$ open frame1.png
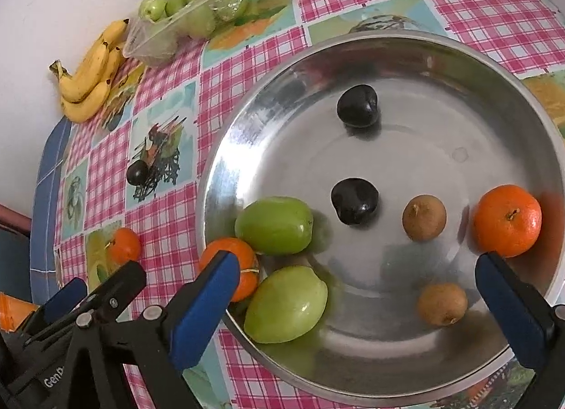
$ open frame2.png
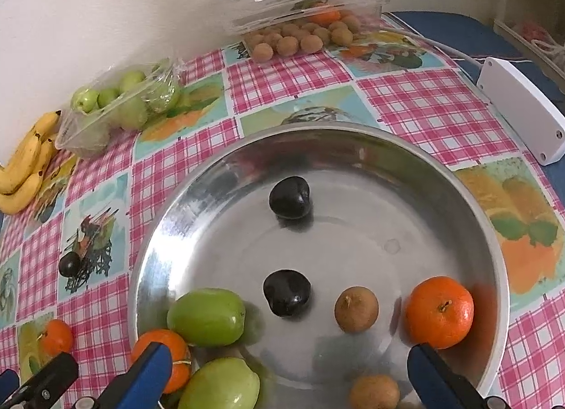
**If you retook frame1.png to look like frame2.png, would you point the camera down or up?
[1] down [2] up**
[2]

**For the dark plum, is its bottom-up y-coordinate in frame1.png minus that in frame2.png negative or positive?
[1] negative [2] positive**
[2]

